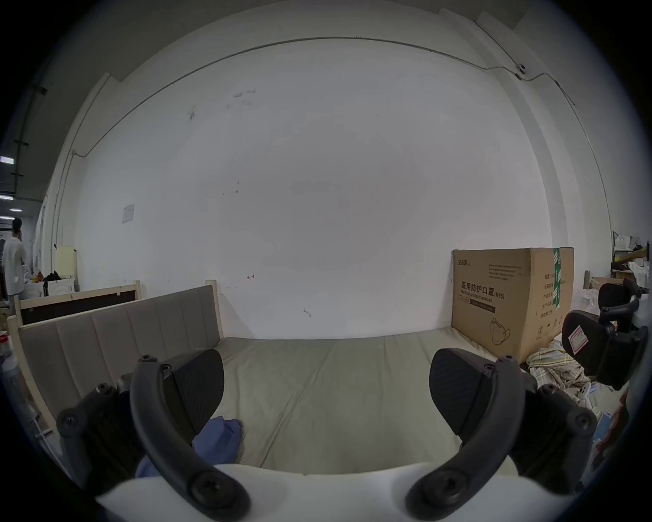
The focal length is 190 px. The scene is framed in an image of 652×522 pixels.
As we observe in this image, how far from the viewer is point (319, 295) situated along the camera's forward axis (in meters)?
1.087

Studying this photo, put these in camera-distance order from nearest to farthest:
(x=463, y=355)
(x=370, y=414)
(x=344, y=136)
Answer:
(x=463, y=355)
(x=370, y=414)
(x=344, y=136)

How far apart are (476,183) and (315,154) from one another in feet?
3.686

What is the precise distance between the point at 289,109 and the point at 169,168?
1076 mm

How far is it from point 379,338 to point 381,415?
598 mm

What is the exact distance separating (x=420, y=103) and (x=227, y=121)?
146.4 cm

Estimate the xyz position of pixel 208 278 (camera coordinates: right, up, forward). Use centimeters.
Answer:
(-77.2, -11.1, 111.1)

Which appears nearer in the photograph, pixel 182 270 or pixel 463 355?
pixel 463 355

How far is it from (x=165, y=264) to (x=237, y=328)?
0.754m

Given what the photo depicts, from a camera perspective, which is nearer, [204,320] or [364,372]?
[364,372]

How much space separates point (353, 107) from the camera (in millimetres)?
1042

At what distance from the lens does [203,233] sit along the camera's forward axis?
1.109 meters

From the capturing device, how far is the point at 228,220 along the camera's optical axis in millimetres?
1101

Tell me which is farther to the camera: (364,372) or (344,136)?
(344,136)

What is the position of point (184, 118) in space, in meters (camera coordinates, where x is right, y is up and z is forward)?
(-1.280, 1.303, 1.102)

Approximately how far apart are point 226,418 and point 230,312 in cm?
77.6

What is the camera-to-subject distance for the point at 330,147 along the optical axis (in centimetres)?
106.5

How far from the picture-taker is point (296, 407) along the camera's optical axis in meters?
0.503

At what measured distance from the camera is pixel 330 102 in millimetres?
1049

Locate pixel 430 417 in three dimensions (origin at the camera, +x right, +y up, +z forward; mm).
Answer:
(304, -455, 386)

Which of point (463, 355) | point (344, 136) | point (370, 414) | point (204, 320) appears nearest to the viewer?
point (463, 355)

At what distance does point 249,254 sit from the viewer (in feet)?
3.604

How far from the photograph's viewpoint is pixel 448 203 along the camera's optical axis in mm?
1040
